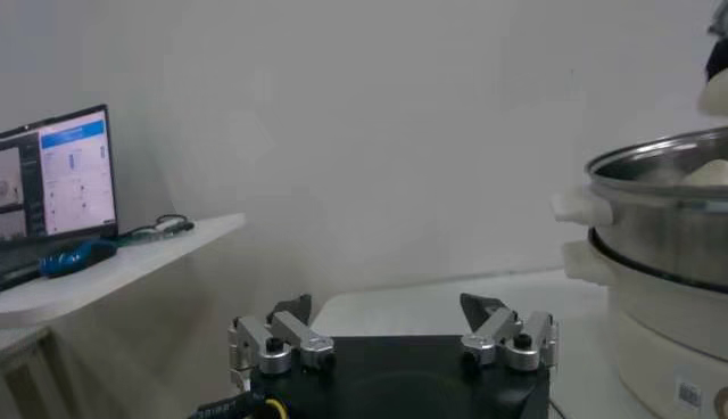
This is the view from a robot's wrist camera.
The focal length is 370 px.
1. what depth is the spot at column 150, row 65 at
75.1 centimeters.
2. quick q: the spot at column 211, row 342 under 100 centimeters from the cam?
Yes.
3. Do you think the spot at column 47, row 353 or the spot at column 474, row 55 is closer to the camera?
The spot at column 474, row 55.
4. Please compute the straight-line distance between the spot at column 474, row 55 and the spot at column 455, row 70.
3.7 centimeters.
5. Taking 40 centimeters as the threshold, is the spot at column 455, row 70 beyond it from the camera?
Yes.
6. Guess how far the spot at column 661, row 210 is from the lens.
26.6 centimeters.
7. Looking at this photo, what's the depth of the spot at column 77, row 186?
70.2 centimeters.
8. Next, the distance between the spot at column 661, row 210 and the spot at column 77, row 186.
87.9 centimeters.
